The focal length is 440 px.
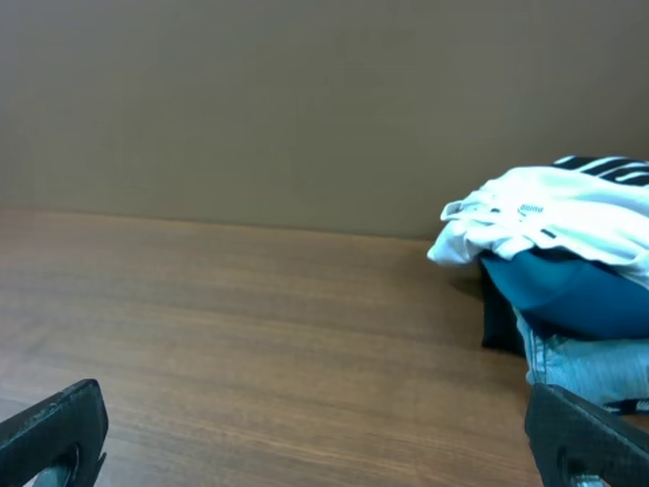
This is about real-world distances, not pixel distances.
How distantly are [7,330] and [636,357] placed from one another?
1.844 ft

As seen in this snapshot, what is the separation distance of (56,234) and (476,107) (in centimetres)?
62.8

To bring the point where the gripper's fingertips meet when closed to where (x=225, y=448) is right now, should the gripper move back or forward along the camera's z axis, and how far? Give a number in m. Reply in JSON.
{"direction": "forward", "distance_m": 0.216}

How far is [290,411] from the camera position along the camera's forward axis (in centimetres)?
34.1

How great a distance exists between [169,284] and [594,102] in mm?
534

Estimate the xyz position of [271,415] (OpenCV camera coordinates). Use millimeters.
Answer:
(-41, 133, 338)

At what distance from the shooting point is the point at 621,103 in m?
0.485

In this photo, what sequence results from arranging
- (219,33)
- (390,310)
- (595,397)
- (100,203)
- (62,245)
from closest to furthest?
1. (595,397)
2. (390,310)
3. (219,33)
4. (62,245)
5. (100,203)

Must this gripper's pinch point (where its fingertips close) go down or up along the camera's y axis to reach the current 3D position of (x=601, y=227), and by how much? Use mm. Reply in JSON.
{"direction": "up", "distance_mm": 47}

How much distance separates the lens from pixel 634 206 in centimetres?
35.7

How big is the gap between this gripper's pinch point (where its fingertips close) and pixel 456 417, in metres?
0.276

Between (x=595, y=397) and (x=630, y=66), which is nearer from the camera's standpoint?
(x=595, y=397)

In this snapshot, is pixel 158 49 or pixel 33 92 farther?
pixel 33 92

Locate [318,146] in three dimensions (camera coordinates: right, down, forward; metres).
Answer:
(-0.008, -0.131, 0.593)

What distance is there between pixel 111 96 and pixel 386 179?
0.411m

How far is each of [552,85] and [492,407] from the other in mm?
366

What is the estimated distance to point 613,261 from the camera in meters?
0.321

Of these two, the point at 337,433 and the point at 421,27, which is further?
the point at 421,27

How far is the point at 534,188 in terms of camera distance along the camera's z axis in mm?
435

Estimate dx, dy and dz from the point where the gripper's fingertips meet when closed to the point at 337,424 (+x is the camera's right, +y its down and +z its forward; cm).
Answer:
(1.0, 10.1, 23.5)

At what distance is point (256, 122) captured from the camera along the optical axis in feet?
1.958

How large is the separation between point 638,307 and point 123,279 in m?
0.524

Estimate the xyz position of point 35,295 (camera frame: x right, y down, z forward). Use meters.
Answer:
(-0.336, 0.061, 0.507)

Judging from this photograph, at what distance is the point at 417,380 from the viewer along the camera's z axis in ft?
1.214

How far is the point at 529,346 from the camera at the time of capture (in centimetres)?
34.8

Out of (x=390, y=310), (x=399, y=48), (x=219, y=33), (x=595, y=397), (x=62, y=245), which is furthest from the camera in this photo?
(x=62, y=245)

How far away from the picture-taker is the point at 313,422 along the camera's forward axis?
1.087 feet
